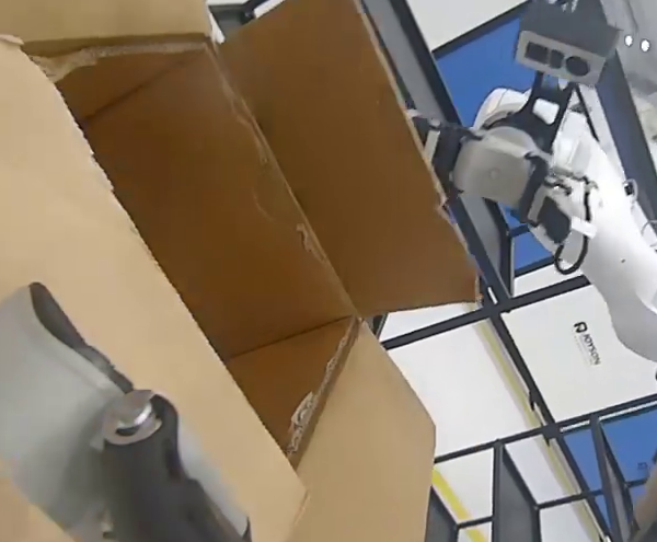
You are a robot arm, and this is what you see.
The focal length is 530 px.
When you look at this picture and think about how far things are from the camera, which would you say is nearer, the spot at pixel (x=84, y=221) or the spot at pixel (x=405, y=464)?
[A] the spot at pixel (x=405, y=464) [B] the spot at pixel (x=84, y=221)
-> [B]
How far into the scene is the spot at pixel (x=592, y=321), counting from the camera?
[A] 3.228 metres [B] 6.047 metres
-> [A]
How far into the scene is the spot at pixel (x=69, y=266), counting from the camera?
[A] 0.431 metres [B] 0.209 metres [C] 0.886 metres [D] 1.822 metres
-> [B]
Of the spot at pixel (x=192, y=280) and the spot at pixel (x=229, y=427), which one is farther from the camera?
[A] the spot at pixel (x=229, y=427) [B] the spot at pixel (x=192, y=280)
-> [B]
How far away from the viewer does the spot at pixel (x=475, y=391) sit?
[A] 1.652 metres [B] 2.886 metres [C] 0.541 metres [D] 0.945 metres
-> [B]
How distant is the spot at pixel (x=475, y=391) from the spot at pixel (x=69, y=266)?
[A] 2.912 metres [B] 7.878 metres [C] 4.789 metres
-> [A]
